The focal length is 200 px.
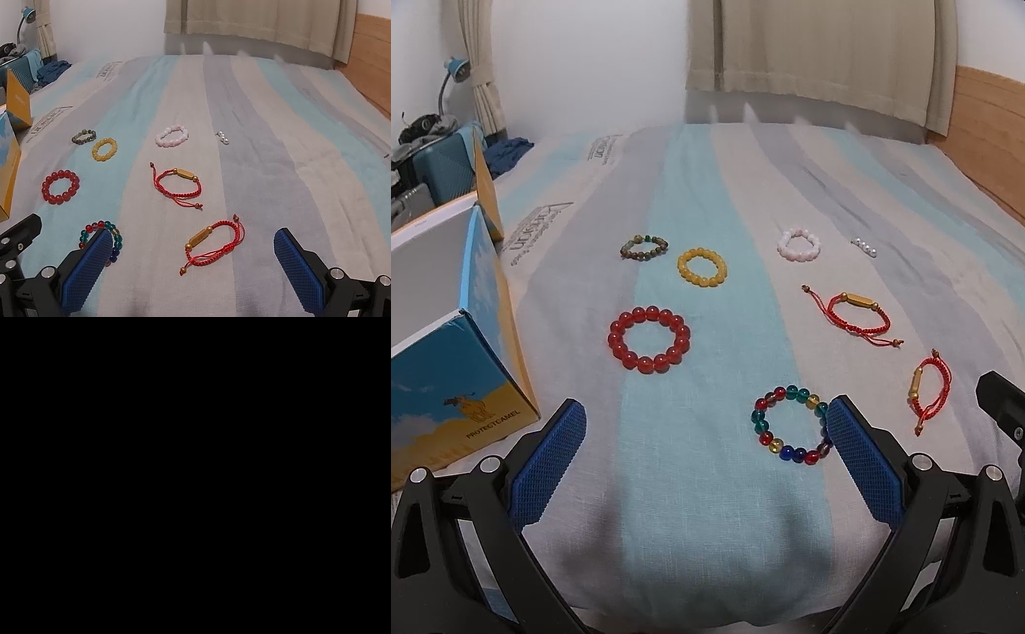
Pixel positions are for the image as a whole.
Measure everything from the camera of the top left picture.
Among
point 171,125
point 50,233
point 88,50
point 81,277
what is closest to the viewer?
point 81,277

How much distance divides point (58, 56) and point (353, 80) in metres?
2.020

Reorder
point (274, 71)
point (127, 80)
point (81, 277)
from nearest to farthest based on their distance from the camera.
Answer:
point (81, 277), point (127, 80), point (274, 71)

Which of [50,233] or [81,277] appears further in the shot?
[50,233]

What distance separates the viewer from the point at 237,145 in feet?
1.264

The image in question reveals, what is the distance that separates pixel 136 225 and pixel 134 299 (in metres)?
0.096

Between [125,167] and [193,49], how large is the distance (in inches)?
43.31

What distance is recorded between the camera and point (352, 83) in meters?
0.944

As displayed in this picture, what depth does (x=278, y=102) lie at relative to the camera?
63.8 cm

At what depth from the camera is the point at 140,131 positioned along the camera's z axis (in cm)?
42.6

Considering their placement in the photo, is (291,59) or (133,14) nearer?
(133,14)

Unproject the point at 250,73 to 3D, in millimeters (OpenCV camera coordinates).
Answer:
(269, -421, 896)

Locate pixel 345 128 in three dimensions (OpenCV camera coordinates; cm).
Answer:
(47.3, -10.5, 49.9)

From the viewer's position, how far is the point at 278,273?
0.186 m

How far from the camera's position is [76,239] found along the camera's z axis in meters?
0.212

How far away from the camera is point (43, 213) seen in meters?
0.235

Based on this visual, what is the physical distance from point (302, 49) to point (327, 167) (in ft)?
3.885

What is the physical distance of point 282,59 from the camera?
3.812 feet

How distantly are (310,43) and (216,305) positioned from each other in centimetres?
141.3

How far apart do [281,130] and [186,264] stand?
1.279 ft

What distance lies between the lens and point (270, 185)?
30.0 centimetres

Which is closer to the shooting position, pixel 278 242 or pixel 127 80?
pixel 278 242

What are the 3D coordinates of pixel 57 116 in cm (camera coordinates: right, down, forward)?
(-45.1, -15.0, 53.8)
